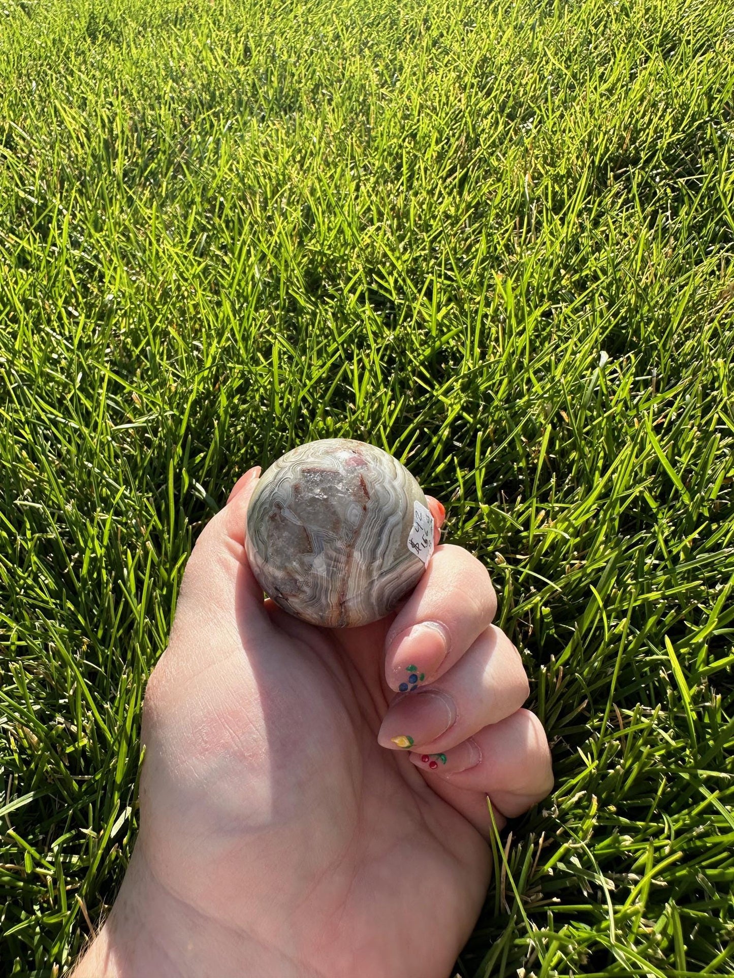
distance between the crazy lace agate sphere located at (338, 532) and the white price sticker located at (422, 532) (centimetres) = 2.3
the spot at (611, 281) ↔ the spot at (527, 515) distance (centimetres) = 9.4
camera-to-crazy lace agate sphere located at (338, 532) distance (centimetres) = 25.2
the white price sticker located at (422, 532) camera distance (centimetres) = 26.5
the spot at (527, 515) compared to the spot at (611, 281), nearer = spot at (527, 515)
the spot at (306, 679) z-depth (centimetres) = 26.9
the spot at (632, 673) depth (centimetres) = 27.4
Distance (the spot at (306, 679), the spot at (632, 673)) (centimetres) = 7.6
